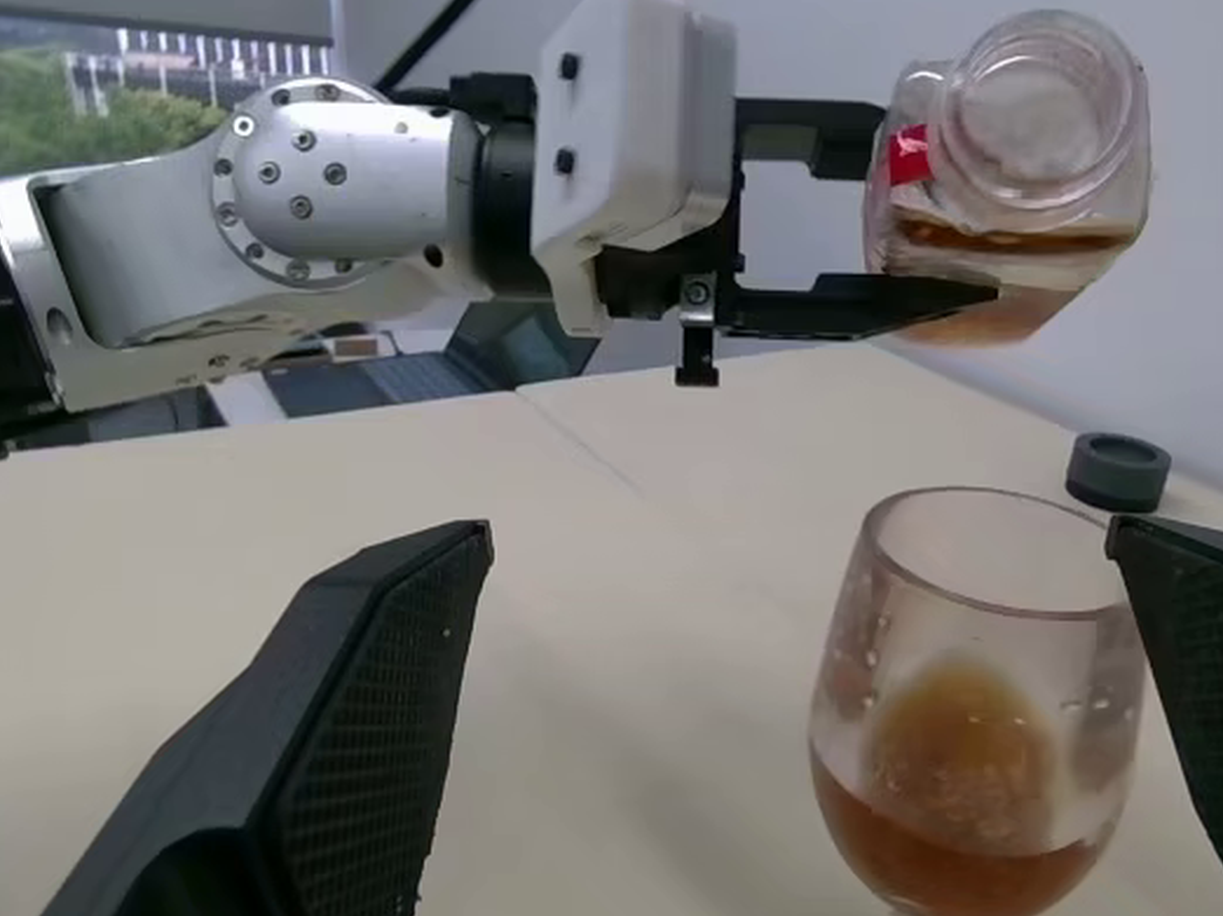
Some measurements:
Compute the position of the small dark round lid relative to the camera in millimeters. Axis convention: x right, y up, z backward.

(273, -8, -620)

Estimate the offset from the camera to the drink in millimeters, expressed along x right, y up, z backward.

(51, -78, -198)

